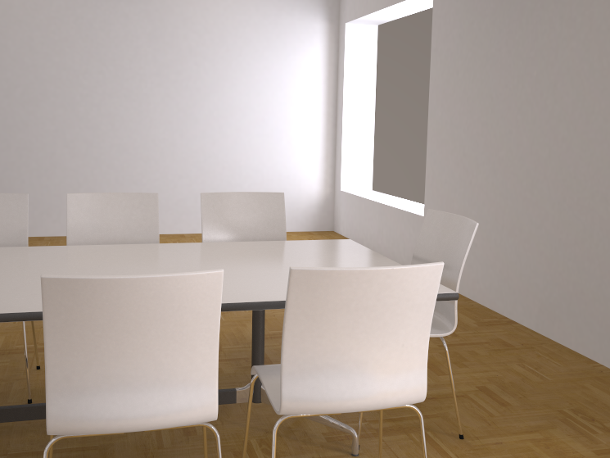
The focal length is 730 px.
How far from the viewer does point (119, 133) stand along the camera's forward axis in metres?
8.03

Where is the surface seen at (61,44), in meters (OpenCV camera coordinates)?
(-2.61, -1.98, 7.73)

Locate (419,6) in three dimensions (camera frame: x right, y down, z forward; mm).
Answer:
(1115, -2158, 7009)

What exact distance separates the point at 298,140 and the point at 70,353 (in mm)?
6792

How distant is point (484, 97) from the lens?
5327 millimetres

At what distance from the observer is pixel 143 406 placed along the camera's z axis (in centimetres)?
203

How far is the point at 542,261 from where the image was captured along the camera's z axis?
468 centimetres

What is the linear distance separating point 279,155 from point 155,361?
21.8ft

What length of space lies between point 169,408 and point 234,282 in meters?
0.77

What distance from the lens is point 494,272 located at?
5.25 metres

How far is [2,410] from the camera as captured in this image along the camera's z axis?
287cm

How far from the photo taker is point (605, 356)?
4.11 m

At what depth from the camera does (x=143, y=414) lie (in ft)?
6.67

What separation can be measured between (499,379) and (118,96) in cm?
561

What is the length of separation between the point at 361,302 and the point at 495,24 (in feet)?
12.0

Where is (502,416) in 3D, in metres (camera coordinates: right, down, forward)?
(0.91, 0.86, 3.38)

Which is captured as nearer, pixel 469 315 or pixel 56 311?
pixel 56 311

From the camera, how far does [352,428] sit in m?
3.21

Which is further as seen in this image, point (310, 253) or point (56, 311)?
point (310, 253)

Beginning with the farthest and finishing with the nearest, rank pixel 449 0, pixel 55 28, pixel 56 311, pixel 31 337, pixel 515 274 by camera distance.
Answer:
pixel 55 28, pixel 449 0, pixel 515 274, pixel 31 337, pixel 56 311

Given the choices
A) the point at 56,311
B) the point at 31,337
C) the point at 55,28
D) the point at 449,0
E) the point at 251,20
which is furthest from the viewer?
the point at 251,20

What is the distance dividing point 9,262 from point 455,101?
12.6 ft

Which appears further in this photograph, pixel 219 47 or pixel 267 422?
pixel 219 47
